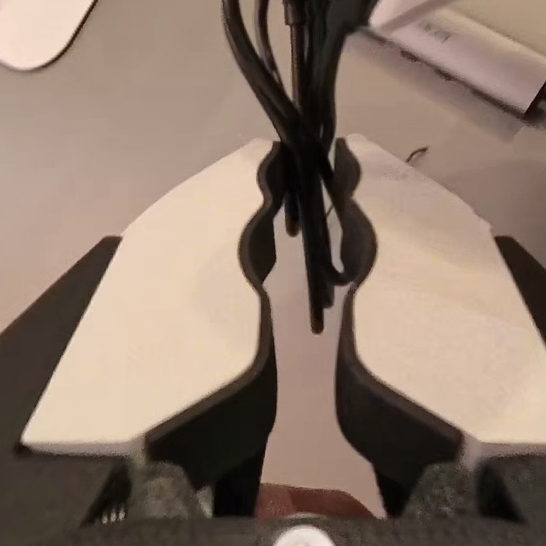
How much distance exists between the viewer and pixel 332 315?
0.254 meters

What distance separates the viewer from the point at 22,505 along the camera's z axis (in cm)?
6.4

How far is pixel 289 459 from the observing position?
0.253 metres

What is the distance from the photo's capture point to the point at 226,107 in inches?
11.22

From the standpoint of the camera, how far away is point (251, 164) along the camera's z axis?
112 millimetres

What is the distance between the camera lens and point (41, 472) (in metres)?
0.066

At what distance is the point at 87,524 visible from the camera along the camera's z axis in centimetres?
6.2
